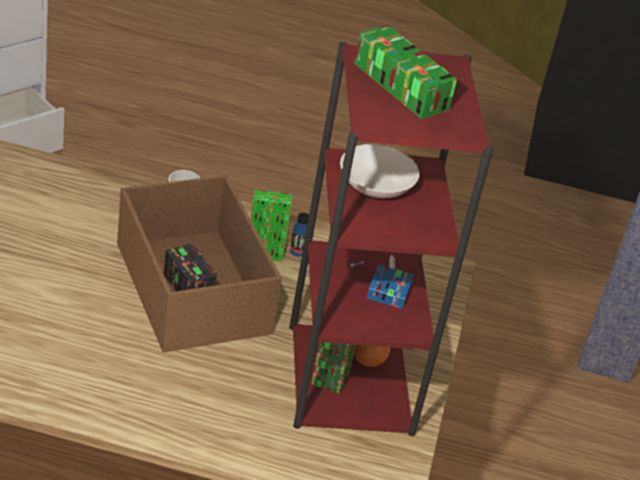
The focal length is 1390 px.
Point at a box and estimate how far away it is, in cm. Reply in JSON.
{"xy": [405, 71], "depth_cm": 252.8}
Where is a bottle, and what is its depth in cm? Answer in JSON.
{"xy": [299, 234], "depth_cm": 332.6}
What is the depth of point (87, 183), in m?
3.473
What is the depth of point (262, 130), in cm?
485.5
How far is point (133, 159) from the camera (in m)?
4.619
